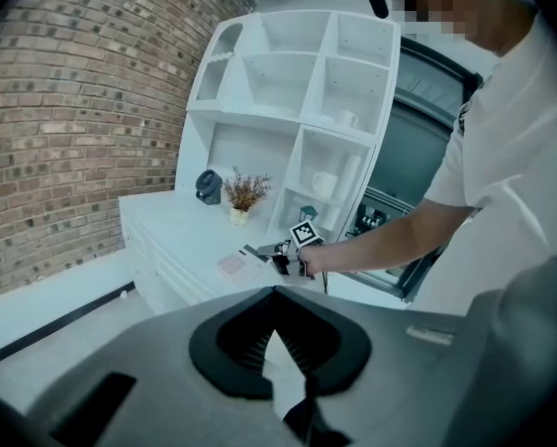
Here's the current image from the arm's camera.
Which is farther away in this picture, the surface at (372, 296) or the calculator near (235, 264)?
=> surface at (372, 296)
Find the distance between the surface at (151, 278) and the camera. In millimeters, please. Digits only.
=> 531
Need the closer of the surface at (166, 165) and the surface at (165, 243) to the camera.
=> surface at (165, 243)
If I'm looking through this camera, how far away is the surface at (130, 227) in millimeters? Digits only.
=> 506
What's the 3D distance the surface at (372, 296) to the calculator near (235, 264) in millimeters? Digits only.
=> 1224
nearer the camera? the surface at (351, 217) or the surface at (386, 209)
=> surface at (351, 217)
